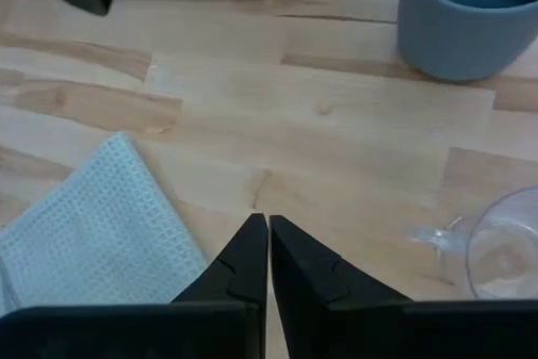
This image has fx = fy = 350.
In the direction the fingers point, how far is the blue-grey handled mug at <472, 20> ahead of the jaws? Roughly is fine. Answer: About 8 centimeters, forward only.
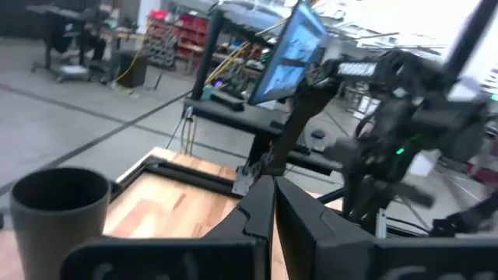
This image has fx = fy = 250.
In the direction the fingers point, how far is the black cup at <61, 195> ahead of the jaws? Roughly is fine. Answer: About 13 centimeters, forward only.
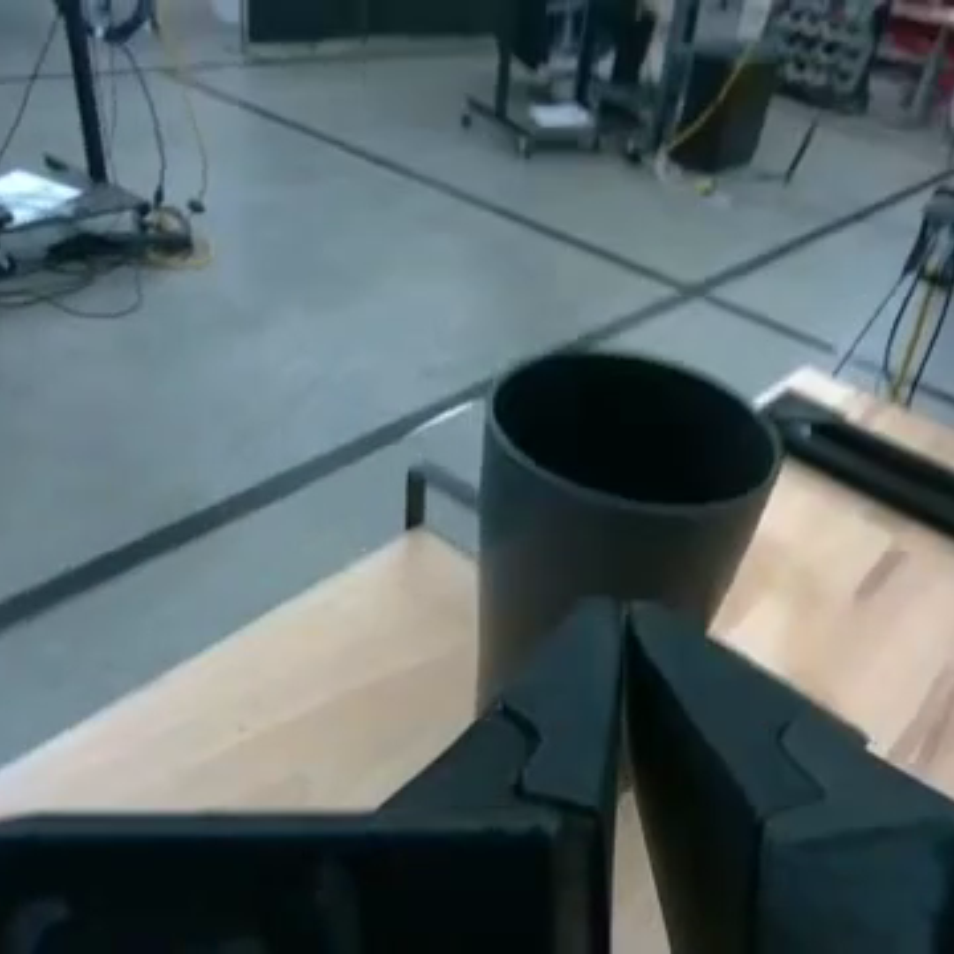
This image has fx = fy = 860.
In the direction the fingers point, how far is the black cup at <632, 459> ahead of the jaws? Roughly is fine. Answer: About 14 centimeters, forward only.
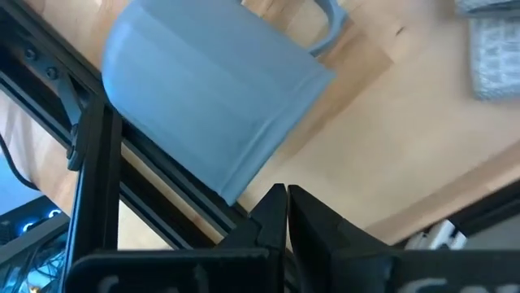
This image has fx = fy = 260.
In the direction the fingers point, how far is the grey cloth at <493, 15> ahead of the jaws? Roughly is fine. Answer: About 3 centimeters, forward only.
